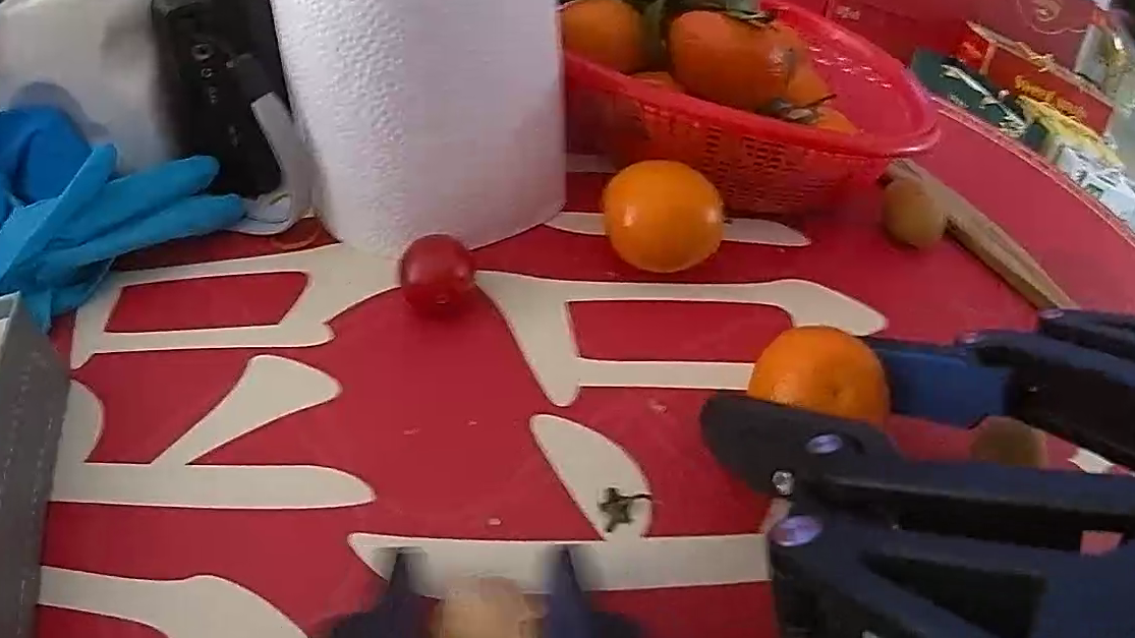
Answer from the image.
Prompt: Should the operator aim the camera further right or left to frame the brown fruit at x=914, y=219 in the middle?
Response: right

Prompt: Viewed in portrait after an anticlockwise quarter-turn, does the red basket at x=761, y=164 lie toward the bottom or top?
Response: top

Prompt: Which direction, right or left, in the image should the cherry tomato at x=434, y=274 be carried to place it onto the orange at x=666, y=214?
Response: right

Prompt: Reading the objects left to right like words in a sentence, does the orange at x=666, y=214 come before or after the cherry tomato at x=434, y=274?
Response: after

